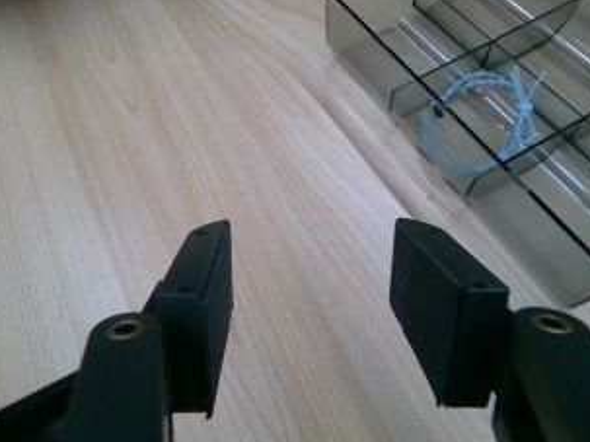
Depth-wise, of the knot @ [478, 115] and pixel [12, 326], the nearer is pixel [12, 326].
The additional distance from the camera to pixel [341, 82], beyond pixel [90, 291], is 4.8cm.
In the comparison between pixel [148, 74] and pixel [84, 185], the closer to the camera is pixel [84, 185].
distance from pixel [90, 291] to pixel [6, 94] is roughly 15.2cm
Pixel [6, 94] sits 25.6cm from the camera.
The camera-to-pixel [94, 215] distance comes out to 21.5cm.
